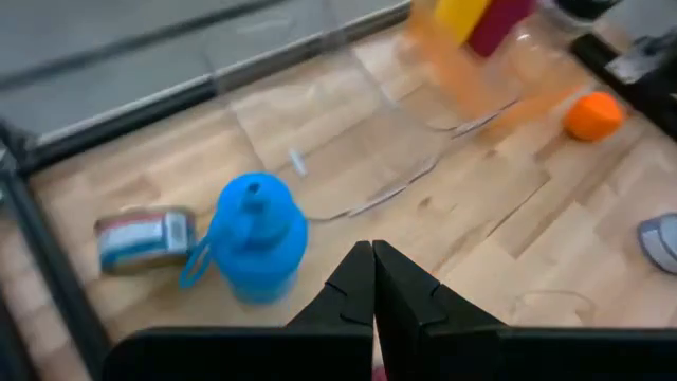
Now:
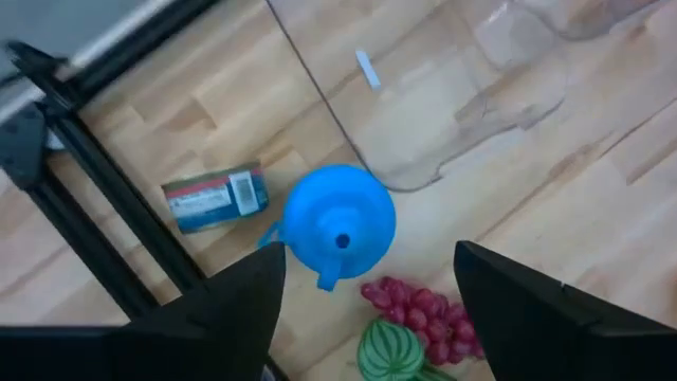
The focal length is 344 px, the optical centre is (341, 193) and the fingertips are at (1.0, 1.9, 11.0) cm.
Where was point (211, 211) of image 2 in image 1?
[140, 241]
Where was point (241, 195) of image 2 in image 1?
[173, 231]
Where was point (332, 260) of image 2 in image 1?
[243, 218]
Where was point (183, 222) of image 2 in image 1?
[108, 253]
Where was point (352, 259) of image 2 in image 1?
[264, 223]
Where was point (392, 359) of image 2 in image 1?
out of view
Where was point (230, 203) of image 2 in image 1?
[160, 236]
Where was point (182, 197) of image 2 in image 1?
[115, 228]
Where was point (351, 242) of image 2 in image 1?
[261, 189]
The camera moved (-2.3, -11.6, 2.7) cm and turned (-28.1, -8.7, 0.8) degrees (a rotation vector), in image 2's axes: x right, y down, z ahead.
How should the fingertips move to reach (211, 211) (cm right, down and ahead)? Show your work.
Match in image 1: (140, 241)
Lens distortion: small
Corrected for the turn = (140, 241) rotated by (28.1, 8.7, -0.8) degrees = (197, 72)
Parallax in y = 72 - 211 = -139 px
Pixels from centre = 72 - 193 = -121 px
Depth = (focal length × move down - pixels from centre × move ahead) / parallax = (344 × (-11.6) - (-121) × 2.7) / (-139) = (-3990.4 - (-326.7)) / (-139) = -3663.7 / (-139) = 26.4 cm
Right of the camera = (x - centre x) × depth / focal length = (211 - 341) × 26.4 / 344 = -10.0 cm
Down from the camera = (y - centre y) × depth / focal length = (211 - 193) × 26.4 / 344 = 1.4 cm
From the fingertips = (right, down, depth) - fingertips = (-10.0, 1.4, 26.4) - (1.0, 1.9, 11.0) = (-11.0, -0.5, 15.4) cm
Between the fingers? no
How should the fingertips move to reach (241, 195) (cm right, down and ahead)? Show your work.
Match in image 1: (173, 231)
Lens distortion: small
Corrected for the turn = (173, 231) rotated by (28.1, 8.7, -0.8) degrees = (225, 60)
Parallax in y = 60 - 195 = -135 px
Pixels from centre = 60 - 193 = -133 px
Depth = (focal length × move down - pixels from centre × move ahead) / parallax = (344 × (-11.6) - (-133) × 2.7) / (-135) = (-3990.4 - (-359.1)) / (-135) = -3631.3 / (-135) = 26.9 cm
Right of the camera = (x - centre x) × depth / focal length = (241 - 341) × 26.9 / 344 = -7.8 cm
Down from the camera = (y - centre y) × depth / focal length = (195 - 193) × 26.9 / 344 = 0.2 cm
From the fingertips = (right, down, depth) - fingertips = (-7.8, 0.2, 26.9) - (1.0, 1.9, 11.0) = (-8.8, -1.7, 15.9) cm
Between the fingers? no
